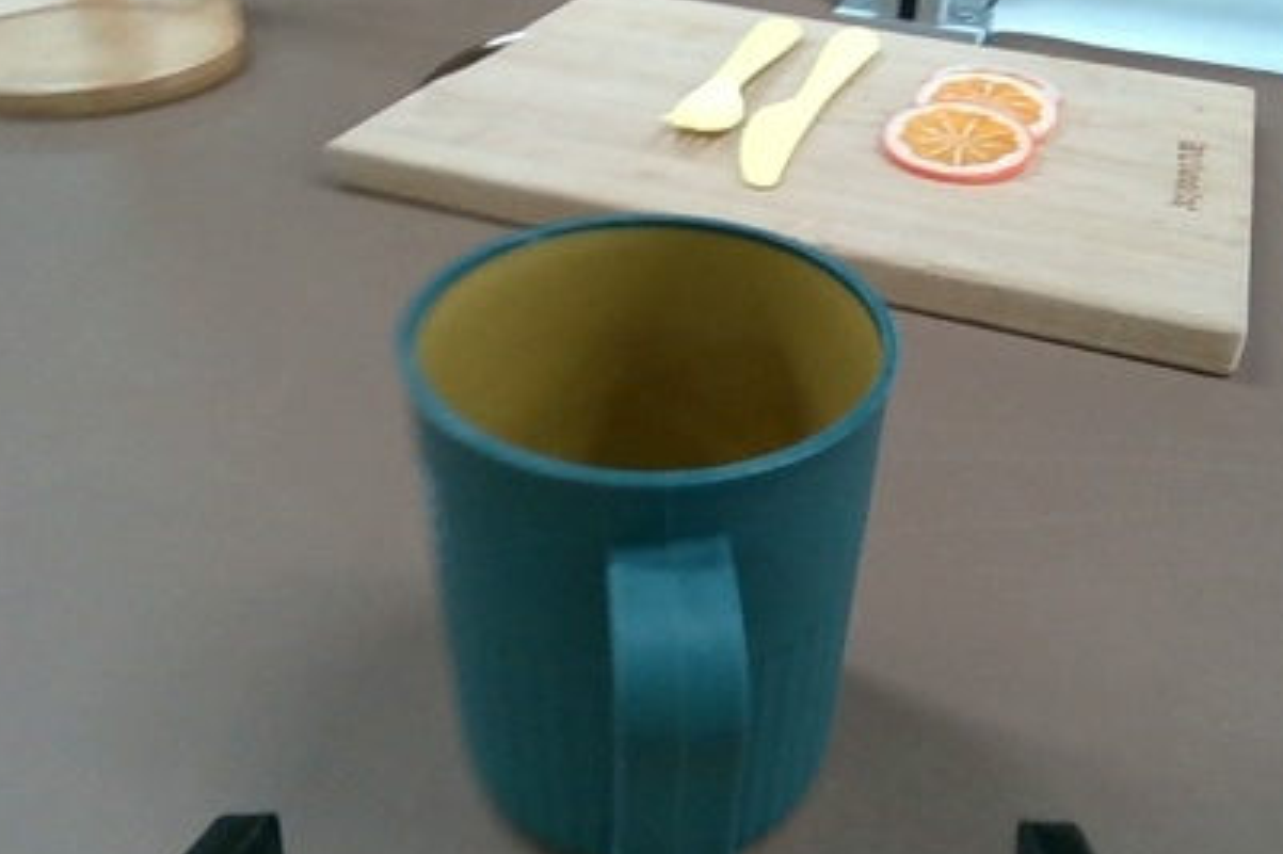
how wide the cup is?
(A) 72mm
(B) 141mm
A
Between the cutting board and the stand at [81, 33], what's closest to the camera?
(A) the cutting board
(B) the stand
A
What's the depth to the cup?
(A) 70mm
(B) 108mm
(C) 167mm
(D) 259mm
D
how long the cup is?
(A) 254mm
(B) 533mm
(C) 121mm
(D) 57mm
C
